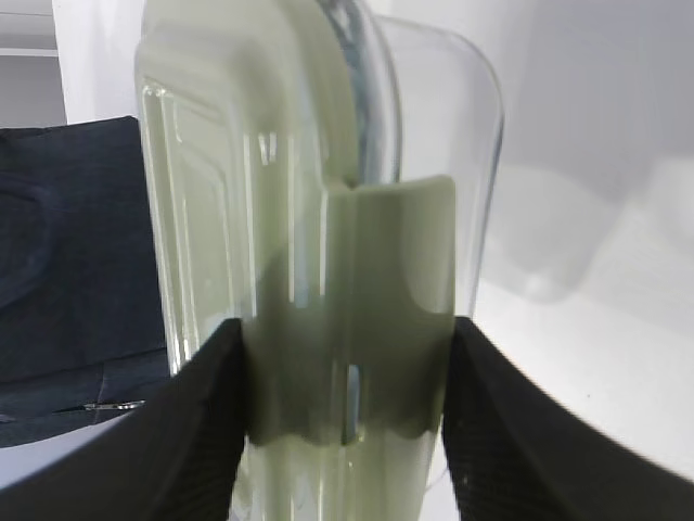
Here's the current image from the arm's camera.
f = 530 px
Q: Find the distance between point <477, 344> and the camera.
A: Roughly 101 millimeters.
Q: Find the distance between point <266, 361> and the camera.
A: Roughly 99 millimeters.
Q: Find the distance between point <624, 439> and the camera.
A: Roughly 161 millimeters.
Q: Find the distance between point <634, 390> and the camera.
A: Roughly 157 millimeters.
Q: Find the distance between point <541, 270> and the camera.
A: Roughly 176 millimeters.
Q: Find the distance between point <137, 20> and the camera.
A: Roughly 481 millimeters.
